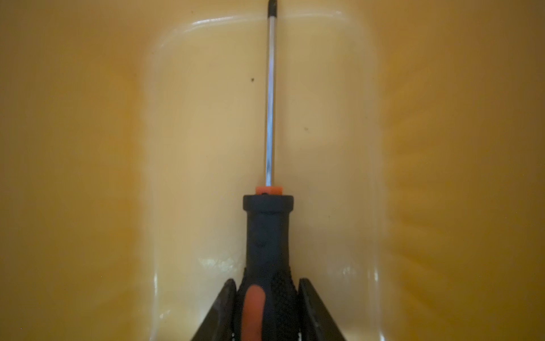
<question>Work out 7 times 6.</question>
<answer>It's 42.</answer>
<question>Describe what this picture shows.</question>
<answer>A screwdriver with a black and orange handle and a metal shaft lies in a yellow plastic bin.</answer>
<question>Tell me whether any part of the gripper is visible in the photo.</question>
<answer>Yes, its dark fingertips are.</answer>
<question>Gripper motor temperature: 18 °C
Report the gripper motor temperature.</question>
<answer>The gripper motor temperature is 18 °C.</answer>
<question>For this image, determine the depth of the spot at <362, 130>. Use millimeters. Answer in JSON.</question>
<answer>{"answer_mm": 106}</answer>
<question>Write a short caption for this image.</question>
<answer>A screwdriver resting in a yellow container.</answer>
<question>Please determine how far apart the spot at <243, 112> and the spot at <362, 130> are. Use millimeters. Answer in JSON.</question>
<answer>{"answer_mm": 69}</answer>
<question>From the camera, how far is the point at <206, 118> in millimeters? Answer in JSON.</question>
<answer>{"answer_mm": 115}</answer>
